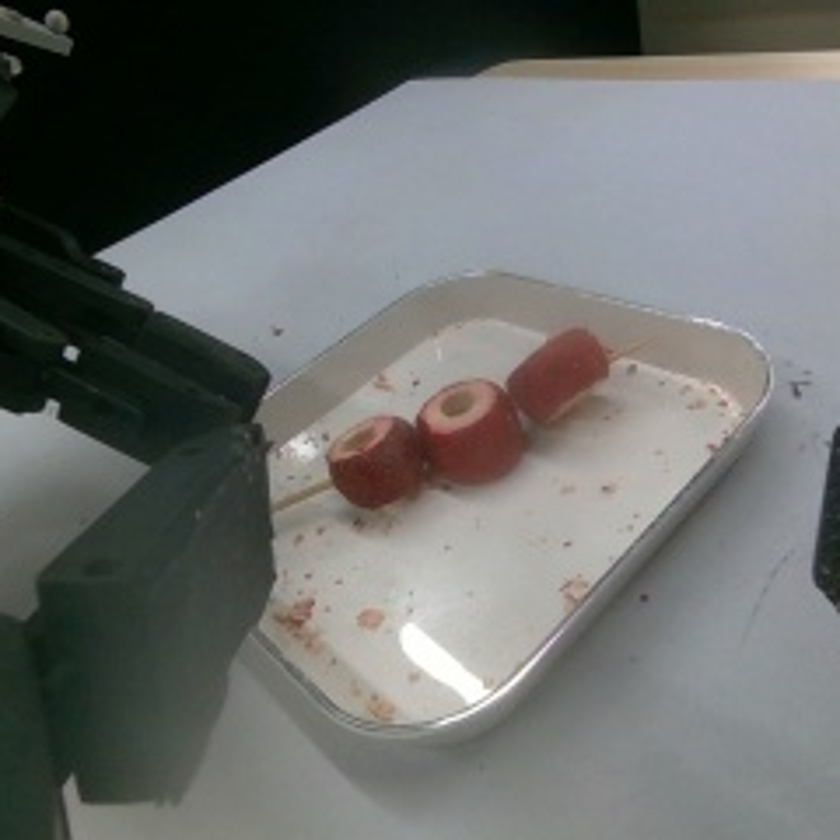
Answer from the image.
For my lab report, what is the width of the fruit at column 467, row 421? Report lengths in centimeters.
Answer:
2.9 cm wide.
